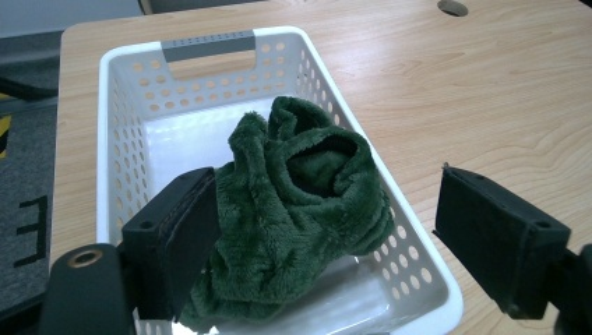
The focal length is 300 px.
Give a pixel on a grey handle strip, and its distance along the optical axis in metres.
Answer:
(210, 45), 0.261 metres

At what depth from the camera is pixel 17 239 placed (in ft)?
2.684

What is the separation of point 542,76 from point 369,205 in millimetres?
392

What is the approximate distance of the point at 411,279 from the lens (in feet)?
0.626

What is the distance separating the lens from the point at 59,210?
0.796 ft

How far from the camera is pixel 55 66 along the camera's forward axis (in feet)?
3.872

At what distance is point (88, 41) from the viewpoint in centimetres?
36.3

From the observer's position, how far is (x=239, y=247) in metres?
0.151

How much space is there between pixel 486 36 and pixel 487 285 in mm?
474

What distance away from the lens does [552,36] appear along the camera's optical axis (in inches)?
17.61

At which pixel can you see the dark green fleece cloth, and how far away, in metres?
(300,203), 0.163 metres

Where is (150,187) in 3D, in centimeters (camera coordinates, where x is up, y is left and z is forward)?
(-1.7, 12.3, 25.4)

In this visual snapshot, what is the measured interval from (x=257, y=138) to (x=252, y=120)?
0.015m

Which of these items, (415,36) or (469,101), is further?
(415,36)

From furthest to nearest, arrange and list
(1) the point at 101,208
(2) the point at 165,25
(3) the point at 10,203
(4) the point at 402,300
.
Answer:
(3) the point at 10,203, (2) the point at 165,25, (4) the point at 402,300, (1) the point at 101,208

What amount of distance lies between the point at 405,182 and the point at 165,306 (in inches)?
10.01

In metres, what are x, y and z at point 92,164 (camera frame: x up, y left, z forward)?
(0.003, 0.182, 0.269)

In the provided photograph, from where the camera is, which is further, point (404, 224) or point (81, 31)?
point (81, 31)

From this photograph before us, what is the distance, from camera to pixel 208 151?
284 mm
